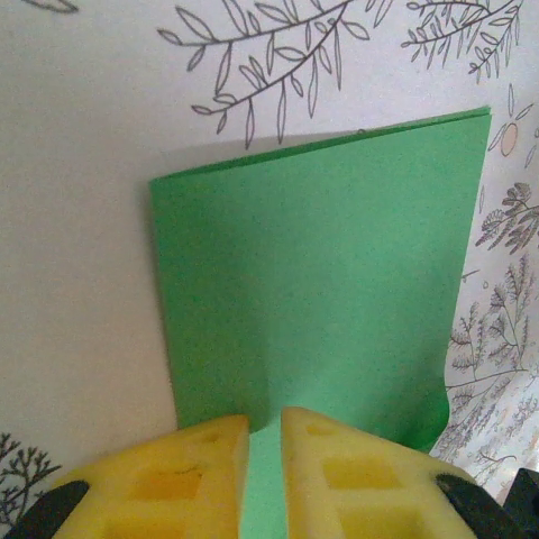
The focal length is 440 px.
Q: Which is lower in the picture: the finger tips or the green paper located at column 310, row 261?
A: the finger tips
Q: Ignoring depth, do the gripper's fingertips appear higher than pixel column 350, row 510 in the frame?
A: yes
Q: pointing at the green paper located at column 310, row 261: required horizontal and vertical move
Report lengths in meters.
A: 0.010 meters to the right; 0.035 meters up
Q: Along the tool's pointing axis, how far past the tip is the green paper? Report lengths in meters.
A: 0.011 meters
